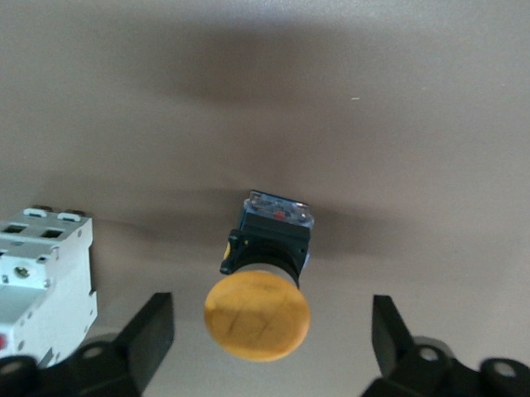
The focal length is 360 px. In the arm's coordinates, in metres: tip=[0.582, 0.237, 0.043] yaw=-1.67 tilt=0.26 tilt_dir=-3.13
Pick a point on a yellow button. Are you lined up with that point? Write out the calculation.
Yellow button: pixel (258, 316)
Where the gripper would land: (276, 306)
Error right in the image ≈ -0.004 m
Error up in the image ≈ 0.024 m (as if seen from straight overhead; perspective puts the point's pixel below the landing spot)
Image right, in the arm's axes = (cos(yaw), sin(yaw)) = (cos(-1.67), sin(-1.67)) = (-0.099, -0.995)
Image up, in the arm's axes = (-sin(yaw), cos(yaw)) = (0.995, -0.099)
Move = error right × image right + error up × image up = -0.004 × (-0.099, -0.995) + 0.024 × (0.995, -0.099) = (0.024, 0.002) m
Target = tip + move = (0.582, 0.237) + (0.024, 0.002) = (0.606, 0.239) m
Distance to move = √(0.024² + 0.002²) = 0.024 m
Lined up (within 0.02 m)? 0.024 ≥ 0.02, so no
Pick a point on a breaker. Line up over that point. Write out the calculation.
Breaker: pixel (42, 276)
Where the gripper would land: (276, 306)
Error right in the image ≈ -0.104 m
Error up in the image ≈ 0.017 m
Image right, in the arm's axes = (cos(yaw), sin(yaw)) = (cos(-1.67), sin(-1.67)) = (-0.099, -0.995)
Image up, in the arm's axes = (-sin(yaw), cos(yaw)) = (0.995, -0.099)
Move = error right × image right + error up × image up = -0.104 × (-0.099, -0.995) + 0.017 × (0.995, -0.099) = (0.027, 0.102) m
Target = tip + move = (0.582, 0.237) + (0.027, 0.102) = (0.609, 0.339) m
Distance to move = √(0.027² + 0.102²) = 0.106 m
Lined up before the move (within 0.02 m)? 0.106 ≥ 0.02, so no
